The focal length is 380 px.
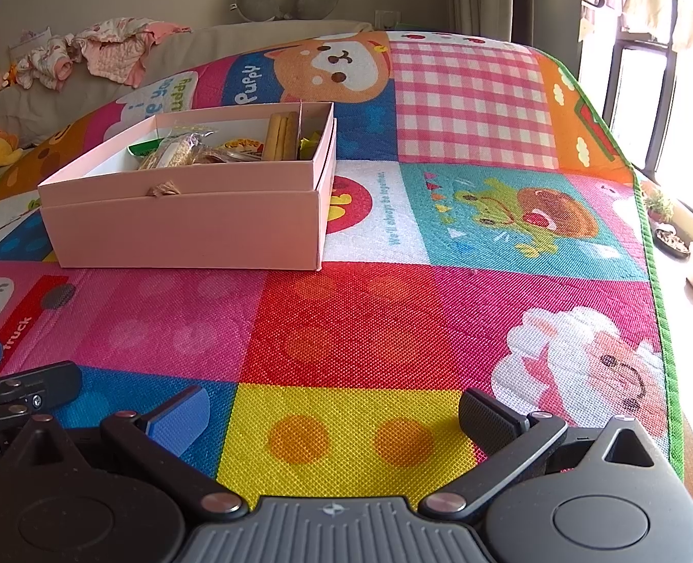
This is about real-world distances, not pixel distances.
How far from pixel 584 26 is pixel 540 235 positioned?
1.079 m

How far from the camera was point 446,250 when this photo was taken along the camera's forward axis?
0.851 feet

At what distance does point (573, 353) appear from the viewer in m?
0.180

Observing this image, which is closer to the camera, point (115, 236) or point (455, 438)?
point (455, 438)

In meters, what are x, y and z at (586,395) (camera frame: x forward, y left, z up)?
(0.157, -0.120, -0.055)

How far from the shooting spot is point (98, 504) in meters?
0.046

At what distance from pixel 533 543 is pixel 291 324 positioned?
163 millimetres

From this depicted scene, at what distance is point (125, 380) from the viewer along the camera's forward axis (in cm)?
15.6

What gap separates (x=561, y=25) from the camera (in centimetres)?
78.9

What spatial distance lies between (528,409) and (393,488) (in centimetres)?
7.3

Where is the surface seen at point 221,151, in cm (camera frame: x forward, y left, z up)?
(28.5, 10.0, 10.6)

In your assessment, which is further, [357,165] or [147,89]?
[147,89]

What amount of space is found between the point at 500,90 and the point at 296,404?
43.1 centimetres

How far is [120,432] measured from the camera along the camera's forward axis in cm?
7.3

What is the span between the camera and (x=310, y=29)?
904 millimetres

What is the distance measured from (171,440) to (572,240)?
1.042ft

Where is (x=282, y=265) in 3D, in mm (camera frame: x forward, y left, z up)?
(226, 38, 10)

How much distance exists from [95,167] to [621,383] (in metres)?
0.401

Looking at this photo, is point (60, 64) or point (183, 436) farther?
point (60, 64)

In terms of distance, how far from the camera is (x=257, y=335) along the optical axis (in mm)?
186

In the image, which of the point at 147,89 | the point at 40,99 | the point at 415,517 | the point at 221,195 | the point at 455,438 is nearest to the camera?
the point at 415,517

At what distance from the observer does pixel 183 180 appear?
197 mm

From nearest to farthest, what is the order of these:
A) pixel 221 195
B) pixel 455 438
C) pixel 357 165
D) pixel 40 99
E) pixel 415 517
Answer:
pixel 415 517, pixel 455 438, pixel 221 195, pixel 357 165, pixel 40 99
